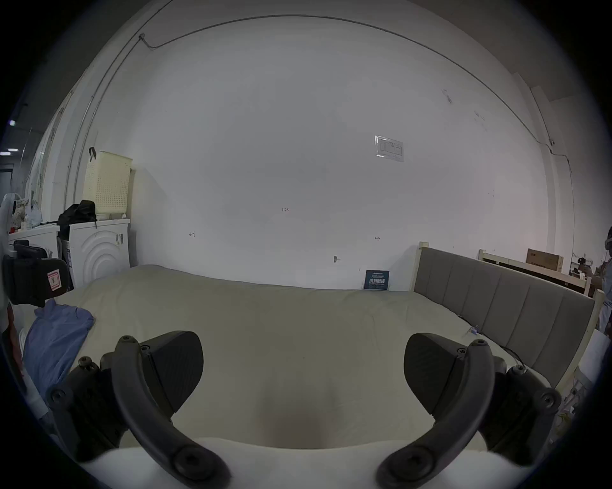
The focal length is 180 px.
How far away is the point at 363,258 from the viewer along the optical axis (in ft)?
3.73

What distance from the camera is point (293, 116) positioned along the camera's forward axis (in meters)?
1.00

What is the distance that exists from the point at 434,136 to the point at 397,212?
0.79 metres

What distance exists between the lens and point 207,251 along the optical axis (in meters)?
1.09

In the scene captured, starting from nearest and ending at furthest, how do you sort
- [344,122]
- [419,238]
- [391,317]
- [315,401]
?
[315,401]
[391,317]
[344,122]
[419,238]

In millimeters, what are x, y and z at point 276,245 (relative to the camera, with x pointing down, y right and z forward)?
(7, -181, 1103)

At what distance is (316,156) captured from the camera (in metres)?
1.04

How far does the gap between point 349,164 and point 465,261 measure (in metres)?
0.87

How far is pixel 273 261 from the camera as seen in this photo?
1113 millimetres

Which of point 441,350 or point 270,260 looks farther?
point 270,260

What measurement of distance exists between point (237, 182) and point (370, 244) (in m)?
0.93

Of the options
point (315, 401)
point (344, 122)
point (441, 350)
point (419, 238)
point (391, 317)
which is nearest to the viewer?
point (441, 350)

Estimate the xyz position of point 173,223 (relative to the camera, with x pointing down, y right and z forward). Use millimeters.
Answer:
(-149, -934, 1053)

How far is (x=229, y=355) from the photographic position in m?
0.42

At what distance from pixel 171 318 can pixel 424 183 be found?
5.404 feet

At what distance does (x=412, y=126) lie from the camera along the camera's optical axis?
1.03 m

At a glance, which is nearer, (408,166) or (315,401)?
(315,401)

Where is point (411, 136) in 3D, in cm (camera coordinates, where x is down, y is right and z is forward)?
(-80.3, 78.2, 104.3)

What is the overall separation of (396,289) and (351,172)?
0.87 metres

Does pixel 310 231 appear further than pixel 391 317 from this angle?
Yes

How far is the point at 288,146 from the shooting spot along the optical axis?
102.7 centimetres

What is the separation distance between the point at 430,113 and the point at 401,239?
1140 mm

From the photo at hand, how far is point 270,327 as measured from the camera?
606 millimetres
